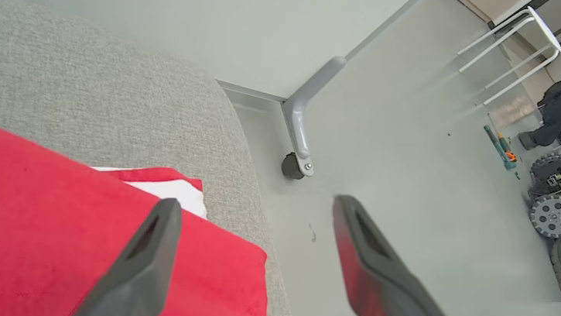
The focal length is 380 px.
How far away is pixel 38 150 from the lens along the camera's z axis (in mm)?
155

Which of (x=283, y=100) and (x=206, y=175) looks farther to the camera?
(x=283, y=100)

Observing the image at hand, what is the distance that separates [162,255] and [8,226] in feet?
0.284

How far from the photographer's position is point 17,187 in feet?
0.464

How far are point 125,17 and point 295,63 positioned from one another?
1.197 feet

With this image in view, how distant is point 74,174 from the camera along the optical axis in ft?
0.525

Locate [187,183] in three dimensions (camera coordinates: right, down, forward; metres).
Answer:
(-0.057, 0.016, 0.229)

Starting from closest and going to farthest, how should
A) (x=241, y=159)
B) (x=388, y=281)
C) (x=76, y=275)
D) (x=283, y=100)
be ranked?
(x=388, y=281) → (x=76, y=275) → (x=241, y=159) → (x=283, y=100)

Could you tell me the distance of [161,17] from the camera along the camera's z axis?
24.03 inches

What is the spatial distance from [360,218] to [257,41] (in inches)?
26.84

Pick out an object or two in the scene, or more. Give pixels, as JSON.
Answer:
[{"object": "floor", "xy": [442, 288]}]

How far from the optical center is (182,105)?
1.023ft

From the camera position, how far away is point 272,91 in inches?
35.13

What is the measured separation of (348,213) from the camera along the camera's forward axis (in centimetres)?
9.7

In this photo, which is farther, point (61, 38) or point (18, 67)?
point (61, 38)

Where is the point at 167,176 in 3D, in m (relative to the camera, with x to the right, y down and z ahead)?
(-0.067, 0.011, 0.220)

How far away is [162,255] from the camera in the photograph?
3.51 inches

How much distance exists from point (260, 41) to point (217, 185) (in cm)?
50.9
